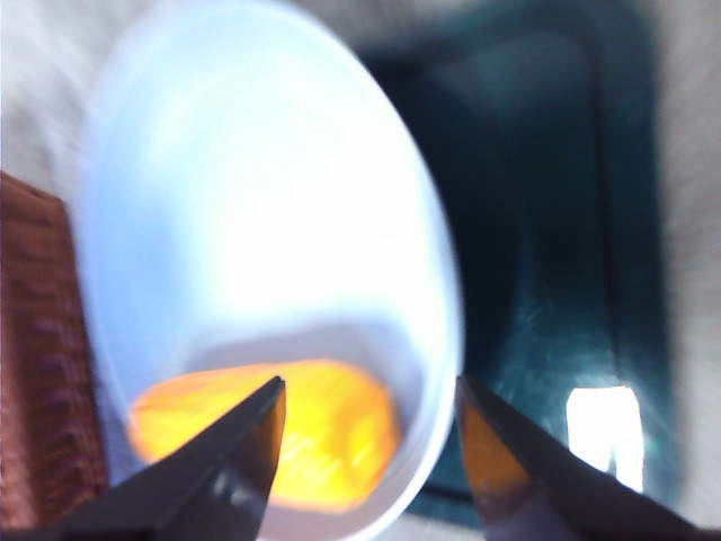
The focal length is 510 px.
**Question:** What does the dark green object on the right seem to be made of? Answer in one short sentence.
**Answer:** It looks like smooth, shiny plastic.

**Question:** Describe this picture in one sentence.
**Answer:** A blurry close-up shows a dark gripper over a white oval dish holding a bright orange-yellow object, with a dark green tray-like object to the right and a reddish-brown ridged object at the left edge.

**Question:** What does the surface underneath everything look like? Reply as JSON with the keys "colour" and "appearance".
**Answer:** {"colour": "grey", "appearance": "mottled and out of focus"}

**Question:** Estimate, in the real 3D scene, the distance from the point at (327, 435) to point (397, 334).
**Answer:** 4 cm

